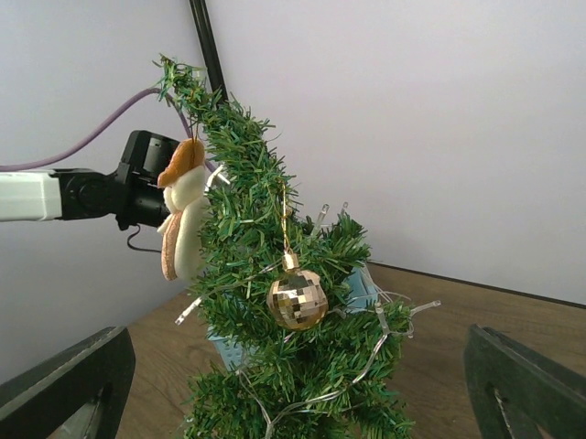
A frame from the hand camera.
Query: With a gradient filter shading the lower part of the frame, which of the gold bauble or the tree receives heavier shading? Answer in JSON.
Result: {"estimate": "the tree"}
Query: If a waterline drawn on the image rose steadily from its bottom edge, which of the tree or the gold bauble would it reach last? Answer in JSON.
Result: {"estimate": "the gold bauble"}
